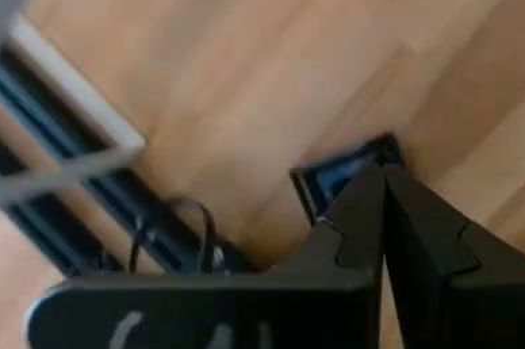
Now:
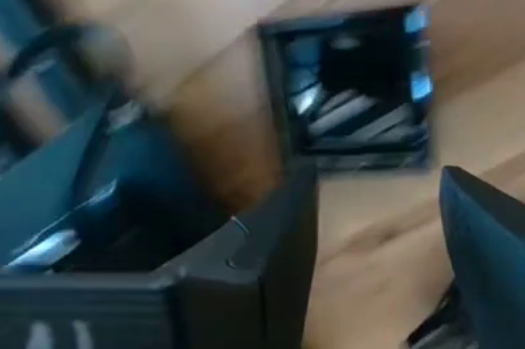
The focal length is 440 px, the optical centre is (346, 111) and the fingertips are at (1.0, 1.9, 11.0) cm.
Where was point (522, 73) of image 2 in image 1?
[475, 158]
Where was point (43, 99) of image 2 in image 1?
[159, 258]
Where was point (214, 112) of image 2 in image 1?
[274, 239]
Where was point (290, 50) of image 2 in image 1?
[316, 182]
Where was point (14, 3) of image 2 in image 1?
[126, 198]
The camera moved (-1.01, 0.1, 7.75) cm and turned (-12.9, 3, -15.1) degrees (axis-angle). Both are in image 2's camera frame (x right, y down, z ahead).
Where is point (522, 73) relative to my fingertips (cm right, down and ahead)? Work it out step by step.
Match in image 1: (475, 158)
Lens distortion: small
Corrected for the turn = (475, 158) rotated by (12.9, -3, 15.1) degrees = (446, 88)
Shift in x = 446 - 522 = -76 px
Pixels from centre = 446 - 346 = 100 px
Depth = (focal length * move right - pixels from centre * move ahead) / shift = (440 * (-1.01) - 100 * 7.75) / (-76) = (-444.4 - 775) / (-76) = -1219.4 / (-76) = 16.0 cm
Right of the camera = (x - centre x) * depth / focal length = (522 - 346) * 16.0 / 440 = 6.4 cm
Down from the camera = (y - centre y) * depth / focal length = (73 - 111) * 16.0 / 440 = -1.4 cm
From the fingertips = (right, down, depth) - fingertips = (6.4, -1.4, 16.0) - (1.0, 1.9, 11.0) = (5.4, -3.3, 5.0) cm
Would the fingertips close on that exact spot? no
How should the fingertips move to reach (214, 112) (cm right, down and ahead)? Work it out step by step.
Match in image 1: (274, 239)
Lens distortion: small
Corrected for the turn = (274, 239) rotated by (12.9, -3, 15.1) degrees = (236, 113)
Shift in x = 236 - 214 = 22 px
Pixels from centre = 236 - 346 = -110 px
Depth = (focal length * move right - pixels from centre * move ahead) / shift = (440 * (-1.01) - (-110) * 7.75) / 22 = (-444.4 - (-852.5)) / 22 = 408.1 / 22 = 18.6 cm
Right of the camera = (x - centre x) * depth / focal length = (214 - 346) * 18.6 / 440 = -5.6 cm
Down from the camera = (y - centre y) * depth / focal length = (112 - 111) * 18.6 / 440 = 0.0 cm
From the fingertips = (right, down, depth) - fingertips = (-5.6, 0.0, 18.6) - (1.0, 1.9, 11.0) = (-6.6, -1.9, 7.6) cm
Would the fingertips close on that exact spot? no
